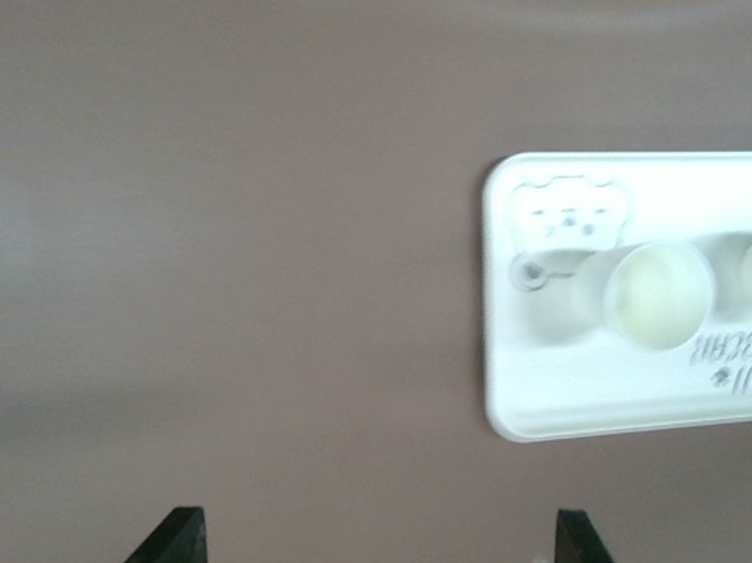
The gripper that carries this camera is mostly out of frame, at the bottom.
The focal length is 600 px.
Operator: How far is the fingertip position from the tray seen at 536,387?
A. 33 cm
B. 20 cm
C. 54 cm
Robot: A.
